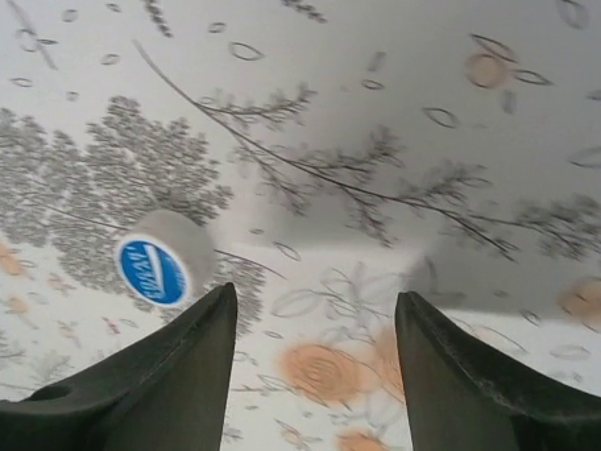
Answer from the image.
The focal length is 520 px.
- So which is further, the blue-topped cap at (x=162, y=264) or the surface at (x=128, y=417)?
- The blue-topped cap at (x=162, y=264).
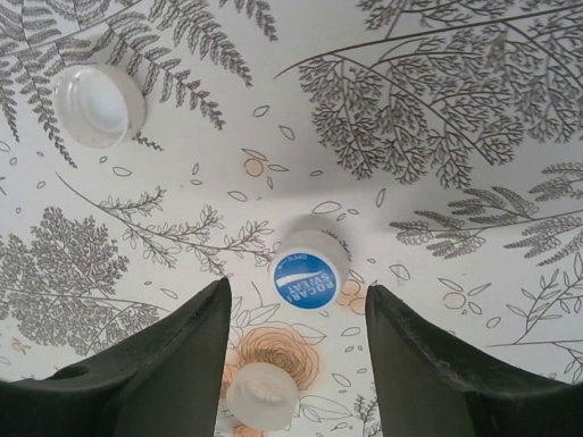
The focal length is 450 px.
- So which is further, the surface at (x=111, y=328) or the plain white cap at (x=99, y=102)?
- The surface at (x=111, y=328).
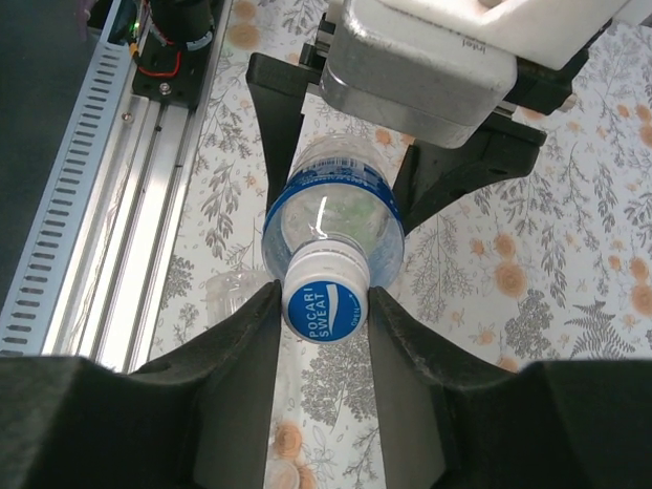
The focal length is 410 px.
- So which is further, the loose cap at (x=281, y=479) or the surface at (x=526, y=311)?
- The surface at (x=526, y=311).
